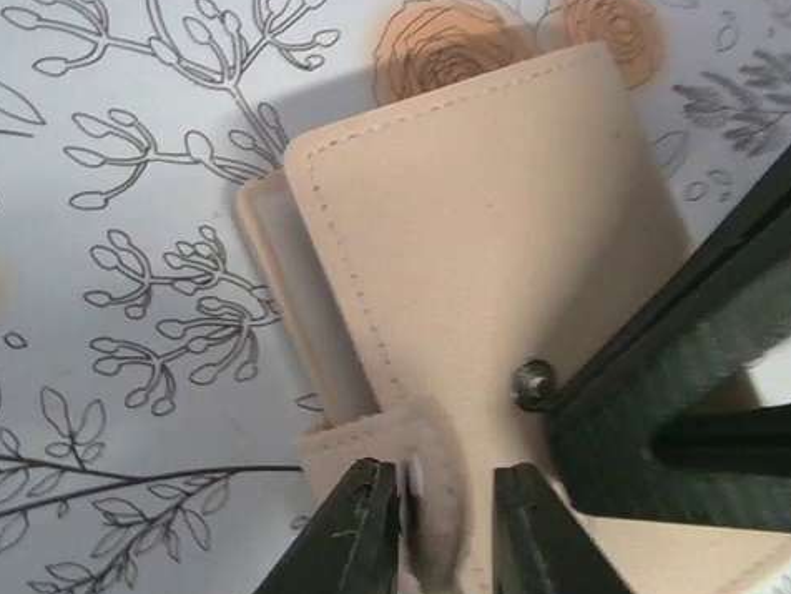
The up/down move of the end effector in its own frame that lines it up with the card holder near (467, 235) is 0.02 metres up.
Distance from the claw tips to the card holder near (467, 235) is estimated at 0.04 metres.
